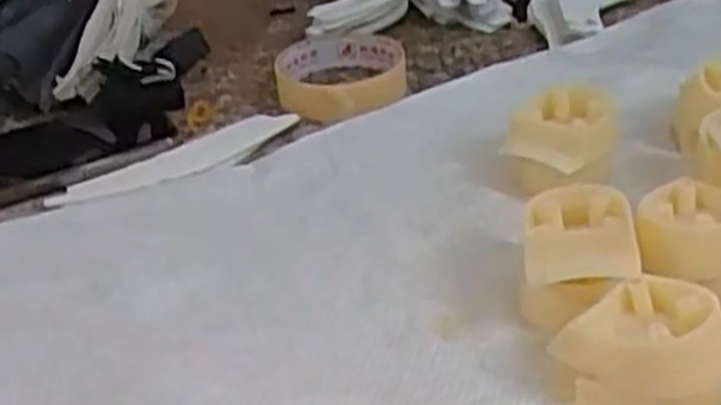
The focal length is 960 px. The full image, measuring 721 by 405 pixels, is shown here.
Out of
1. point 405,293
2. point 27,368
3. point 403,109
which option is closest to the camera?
point 27,368

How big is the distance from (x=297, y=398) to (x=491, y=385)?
0.08 m

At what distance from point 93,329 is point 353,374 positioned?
0.393ft

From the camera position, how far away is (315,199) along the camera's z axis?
0.52 m

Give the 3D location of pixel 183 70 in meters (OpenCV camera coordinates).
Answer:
(-0.119, -0.089, 0.648)

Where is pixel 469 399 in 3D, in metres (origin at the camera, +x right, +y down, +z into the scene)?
(0.044, 0.079, 0.383)

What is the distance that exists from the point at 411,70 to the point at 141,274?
10.82 inches

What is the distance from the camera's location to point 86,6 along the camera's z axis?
635 mm

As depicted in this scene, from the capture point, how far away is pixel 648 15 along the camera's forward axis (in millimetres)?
695

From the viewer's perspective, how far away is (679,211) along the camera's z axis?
441 mm

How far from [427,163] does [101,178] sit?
0.19 meters

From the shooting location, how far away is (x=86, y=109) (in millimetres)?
617

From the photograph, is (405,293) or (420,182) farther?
(420,182)

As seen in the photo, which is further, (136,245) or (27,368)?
(136,245)

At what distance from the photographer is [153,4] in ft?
2.25

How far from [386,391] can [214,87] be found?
333mm

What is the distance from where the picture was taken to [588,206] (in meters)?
0.42

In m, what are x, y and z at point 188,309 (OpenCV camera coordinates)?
(-0.079, 0.049, 0.437)

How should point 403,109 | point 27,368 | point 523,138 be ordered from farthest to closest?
point 403,109
point 523,138
point 27,368

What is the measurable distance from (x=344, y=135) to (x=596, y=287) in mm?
223

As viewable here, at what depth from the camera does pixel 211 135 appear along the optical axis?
0.59m

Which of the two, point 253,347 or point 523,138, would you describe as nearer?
point 253,347

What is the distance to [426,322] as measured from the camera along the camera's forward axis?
1.399 ft
